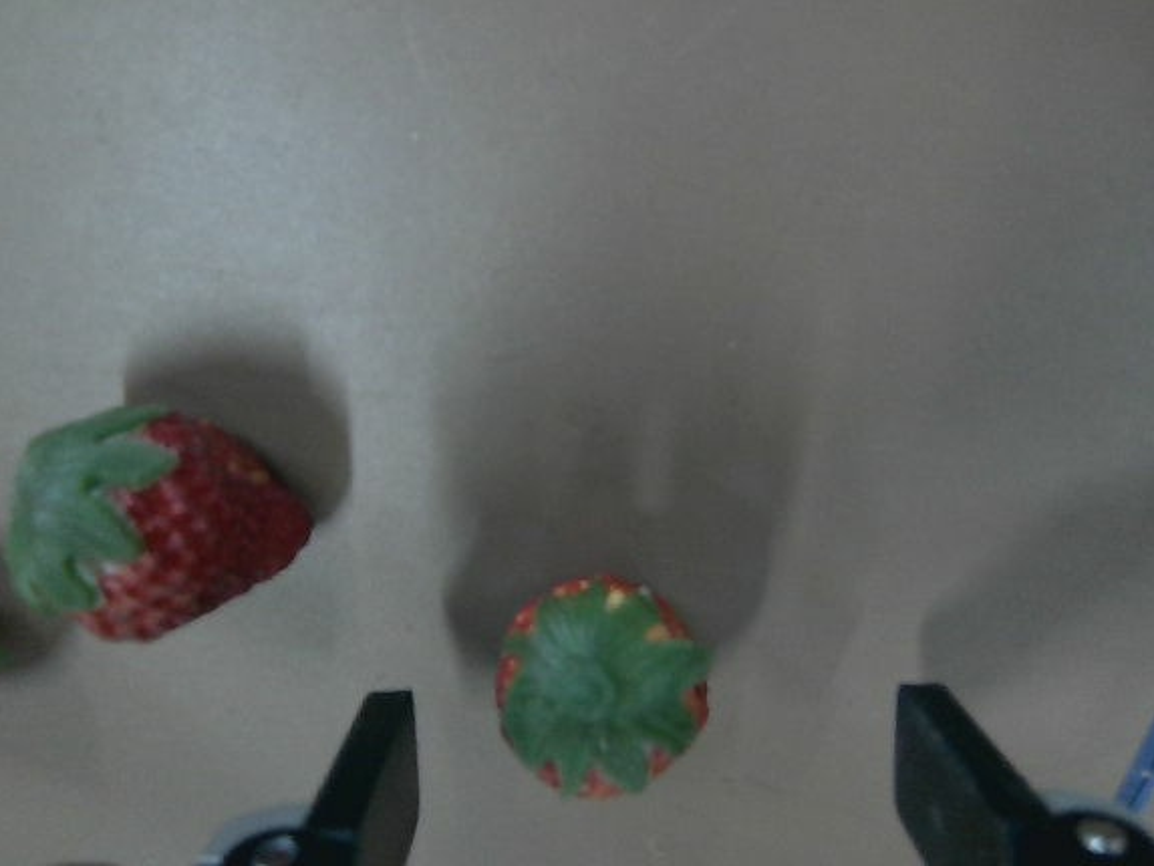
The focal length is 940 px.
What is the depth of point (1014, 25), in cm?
11.2
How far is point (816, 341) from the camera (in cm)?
13.0
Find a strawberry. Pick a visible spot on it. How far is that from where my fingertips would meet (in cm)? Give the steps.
Where the fingertips would meet: at (652, 722), depth ≈ 16.0 cm
Strawberry: at (150, 514), depth ≈ 11.8 cm
Ahead = object depth - fingertip depth = 11.8 - 16.0 = -4.2 cm
Right of the fingertips ≈ -6.7 cm
Down from the fingertips ≈ -4.2 cm
Total distance = √(ahead² + right² + down²) = √((-4.2)² + (-6.7)² + (-4.2)²) = 9.0 cm
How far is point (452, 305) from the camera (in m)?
0.131
